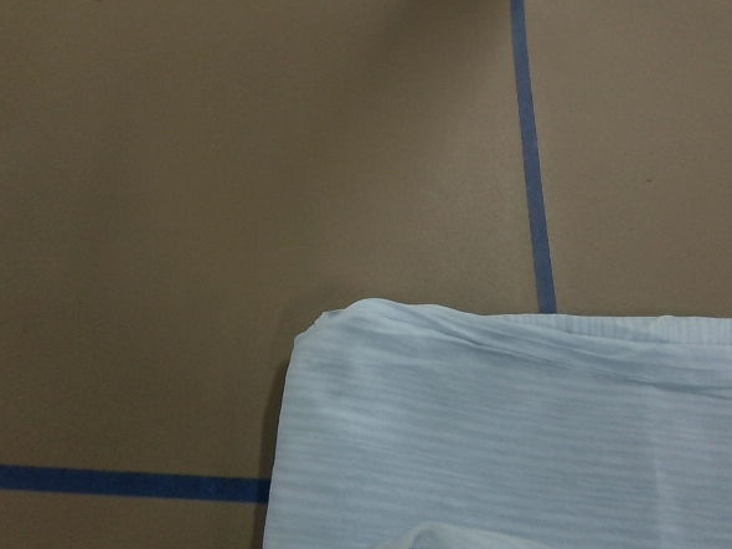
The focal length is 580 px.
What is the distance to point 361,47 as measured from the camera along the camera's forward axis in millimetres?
364

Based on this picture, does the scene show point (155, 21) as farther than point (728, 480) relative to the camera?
Yes

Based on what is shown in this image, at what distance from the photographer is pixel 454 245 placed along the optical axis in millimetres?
313

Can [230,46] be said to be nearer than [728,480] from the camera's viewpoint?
No

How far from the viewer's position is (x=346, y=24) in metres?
0.370

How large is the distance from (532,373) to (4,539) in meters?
0.241

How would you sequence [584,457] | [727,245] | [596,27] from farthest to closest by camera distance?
1. [596,27]
2. [727,245]
3. [584,457]

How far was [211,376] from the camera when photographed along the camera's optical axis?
0.269 m

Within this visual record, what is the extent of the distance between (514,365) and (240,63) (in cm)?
23.6

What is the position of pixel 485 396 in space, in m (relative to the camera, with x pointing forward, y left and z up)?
(0.275, -0.057, -0.058)

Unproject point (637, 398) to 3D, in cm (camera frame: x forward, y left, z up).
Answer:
(28.4, -13.3, -6.0)

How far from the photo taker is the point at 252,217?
1.005 ft

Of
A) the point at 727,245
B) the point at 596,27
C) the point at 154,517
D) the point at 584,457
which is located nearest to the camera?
the point at 154,517

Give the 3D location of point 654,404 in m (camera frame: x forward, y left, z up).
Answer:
(0.284, -0.141, -0.063)

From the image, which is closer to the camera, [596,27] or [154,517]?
[154,517]

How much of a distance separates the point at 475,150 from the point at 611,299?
4.45 inches

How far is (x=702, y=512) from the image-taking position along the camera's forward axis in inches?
10.45

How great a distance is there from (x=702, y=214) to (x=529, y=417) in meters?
0.173

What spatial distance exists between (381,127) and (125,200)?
14.9 centimetres

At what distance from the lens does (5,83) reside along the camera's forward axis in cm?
32.3

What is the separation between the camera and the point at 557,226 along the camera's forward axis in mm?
326

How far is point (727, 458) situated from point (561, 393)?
0.085 m

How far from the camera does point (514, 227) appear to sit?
322 millimetres
